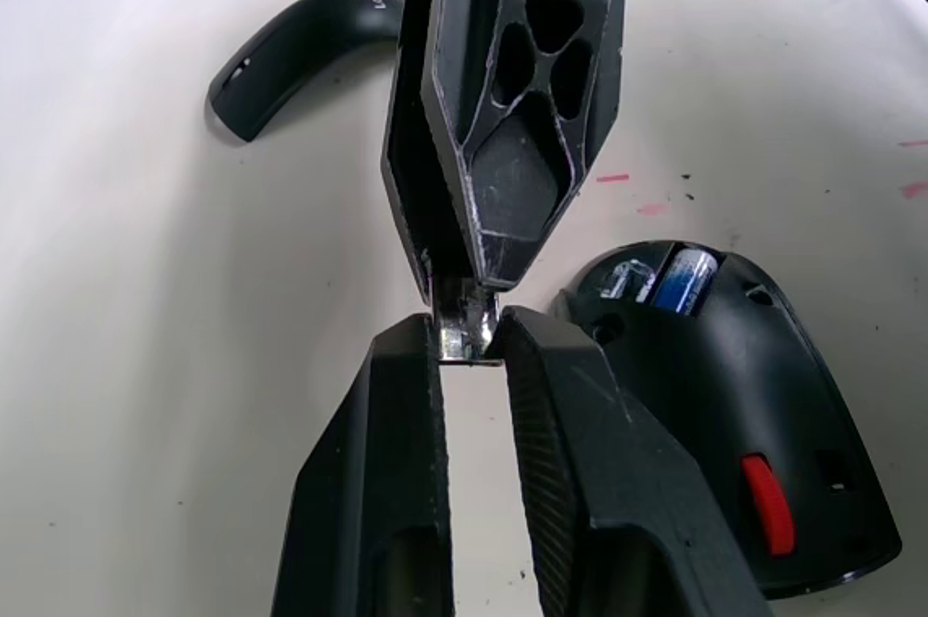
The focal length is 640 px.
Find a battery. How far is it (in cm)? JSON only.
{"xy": [686, 275], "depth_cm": 18.0}
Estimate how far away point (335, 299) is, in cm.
23.1
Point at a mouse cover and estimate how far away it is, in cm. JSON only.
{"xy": [294, 41], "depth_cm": 29.5}
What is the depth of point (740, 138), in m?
0.232
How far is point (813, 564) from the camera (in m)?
0.140
